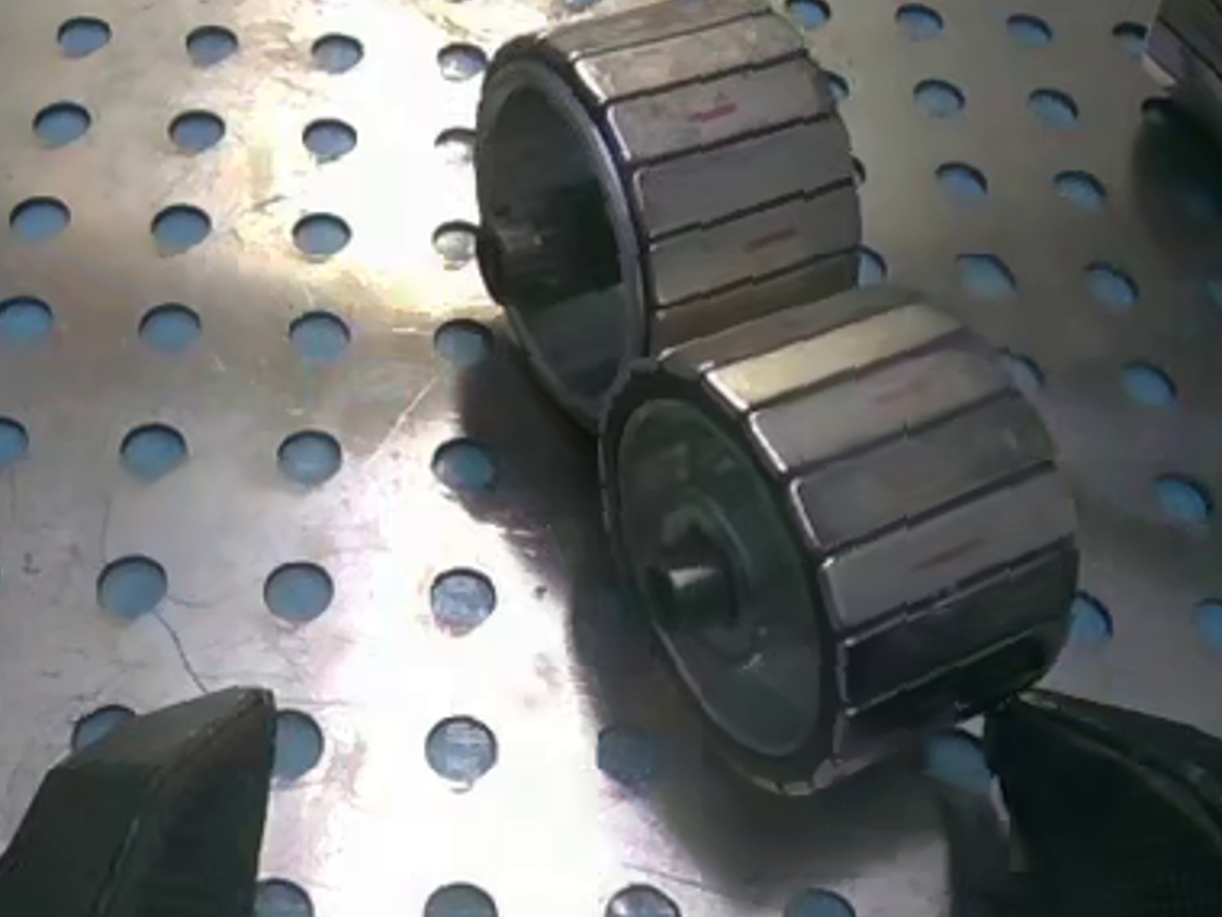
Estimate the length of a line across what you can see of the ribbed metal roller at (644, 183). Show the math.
True span ≈ 3.7 cm
Endpoints: (483, 270), (828, 84)
Span in the image = √((828 − 483)² + (270 − 84)²) = 392 px
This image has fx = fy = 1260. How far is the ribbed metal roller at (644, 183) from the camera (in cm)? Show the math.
Distance = focal length × true span ÷ span in the image = 1260 × 3.7 ÷ 392 = 11.9 cm
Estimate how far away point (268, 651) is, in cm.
11.7
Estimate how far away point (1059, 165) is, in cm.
15.9
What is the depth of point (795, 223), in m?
0.115
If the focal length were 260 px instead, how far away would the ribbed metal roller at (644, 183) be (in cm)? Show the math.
Distance = focal length × true span ÷ span in the image = 260 × 3.7 ÷ 392 = 2.5 cm
